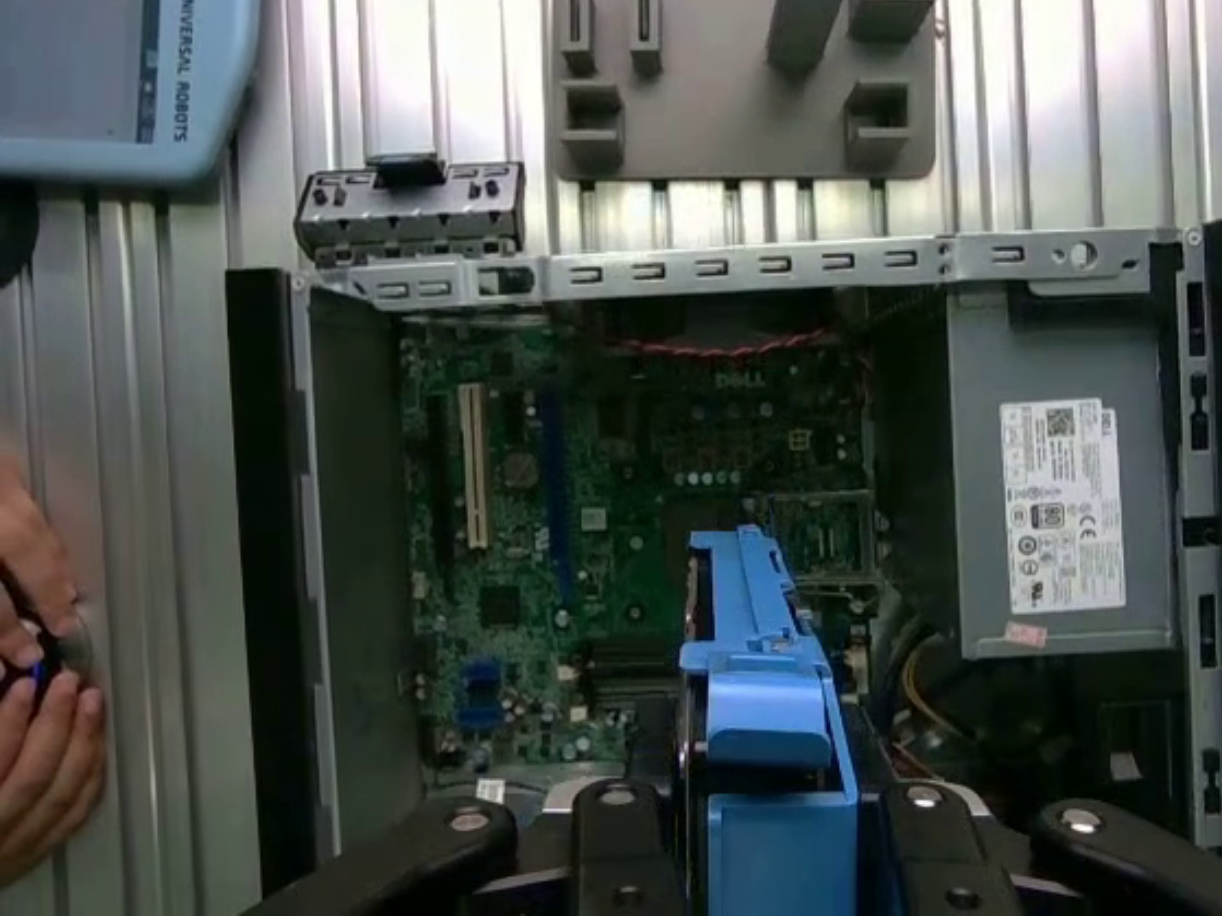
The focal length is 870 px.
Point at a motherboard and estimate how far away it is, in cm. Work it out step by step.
Pixel: (637, 525)
Endpoints: (411, 552), (878, 522)
Size in the image = √((878 − 411)² + (552 − 522)²) = 468 px
Real size ≈ 24.7 cm
Depth = focal length × real size ÷ size in the image = 870 × 24.7 ÷ 468 = 45.9 cm
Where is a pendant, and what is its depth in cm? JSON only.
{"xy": [121, 20], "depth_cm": 44.5}
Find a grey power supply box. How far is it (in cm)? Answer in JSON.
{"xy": [1061, 501], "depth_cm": 31.8}
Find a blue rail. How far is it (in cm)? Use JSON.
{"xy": [764, 707], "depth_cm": 12.0}
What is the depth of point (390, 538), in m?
0.427
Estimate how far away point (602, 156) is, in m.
0.454
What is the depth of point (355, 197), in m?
0.347
